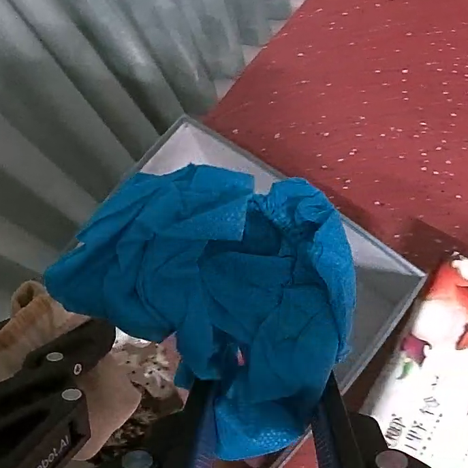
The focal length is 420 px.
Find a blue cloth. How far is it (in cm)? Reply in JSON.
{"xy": [251, 276], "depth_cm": 11.4}
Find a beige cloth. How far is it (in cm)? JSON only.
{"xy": [39, 319], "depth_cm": 15.8}
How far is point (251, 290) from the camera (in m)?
0.113
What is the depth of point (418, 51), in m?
0.390
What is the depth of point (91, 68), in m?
0.622
